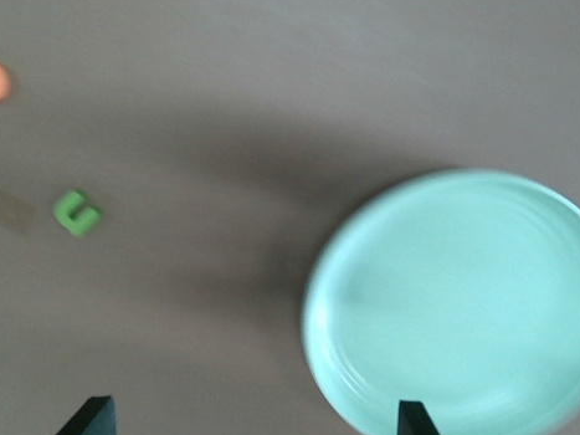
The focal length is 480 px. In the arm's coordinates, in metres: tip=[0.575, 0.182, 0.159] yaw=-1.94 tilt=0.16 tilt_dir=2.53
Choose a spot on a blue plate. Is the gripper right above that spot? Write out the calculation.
Blue plate: pixel (467, 295)
Going straight down, the gripper lands at: (283, 259)
Offset right in the picture ≈ 0.122 m
Offset up in the picture ≈ -0.024 m
Picture right, in the arm's axes = (cos(yaw), sin(yaw)) = (cos(-1.94), sin(-1.94)) = (-0.361, -0.933)
Picture up, in the arm's axes = (-sin(yaw), cos(yaw)) = (0.933, -0.361)
Move = offset right × picture right + offset up × picture up = 0.122 × (-0.361, -0.933) + (-0.024) × (0.933, -0.361) = (-0.066, -0.105) m
Target = tip + move = (0.575, 0.182) + (-0.066, -0.105) = (0.509, 0.077) m
Length of the move = √((-0.066)² + (-0.105)²) = 0.124 m
Lined up (within 0.02 m)? 0.124 ≥ 0.02, so no
